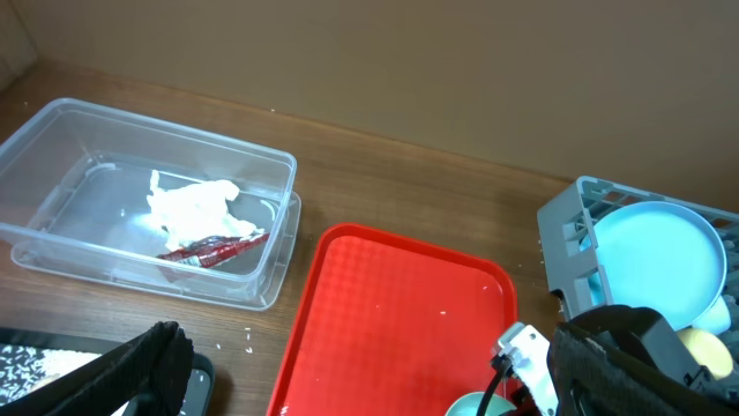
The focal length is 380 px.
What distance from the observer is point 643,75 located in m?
0.548

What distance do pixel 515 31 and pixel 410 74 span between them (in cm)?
16.0

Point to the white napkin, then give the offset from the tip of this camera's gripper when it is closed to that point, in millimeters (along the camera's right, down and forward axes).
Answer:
[189,207], offset (-224, -35, 370)

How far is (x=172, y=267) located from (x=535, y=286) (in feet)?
1.663

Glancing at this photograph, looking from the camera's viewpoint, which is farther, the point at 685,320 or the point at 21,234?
the point at 685,320

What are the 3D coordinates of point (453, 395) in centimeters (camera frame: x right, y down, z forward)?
(10.3, 23.4, 46.5)

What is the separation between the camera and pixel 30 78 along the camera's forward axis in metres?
0.606

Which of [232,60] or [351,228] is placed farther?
[232,60]

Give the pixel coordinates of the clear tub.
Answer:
(69, 138)

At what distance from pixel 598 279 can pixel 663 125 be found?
12.28 inches

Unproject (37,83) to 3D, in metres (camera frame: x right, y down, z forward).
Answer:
(-0.541, -0.203, 0.602)

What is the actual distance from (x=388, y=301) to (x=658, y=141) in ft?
1.797

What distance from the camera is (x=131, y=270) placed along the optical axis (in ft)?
1.350

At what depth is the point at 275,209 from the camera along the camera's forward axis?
0.554 meters

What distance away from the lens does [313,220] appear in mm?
567

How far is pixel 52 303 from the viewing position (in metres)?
0.430

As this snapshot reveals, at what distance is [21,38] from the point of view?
1.940 feet

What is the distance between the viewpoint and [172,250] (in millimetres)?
467

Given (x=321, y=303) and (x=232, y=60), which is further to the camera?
(x=232, y=60)
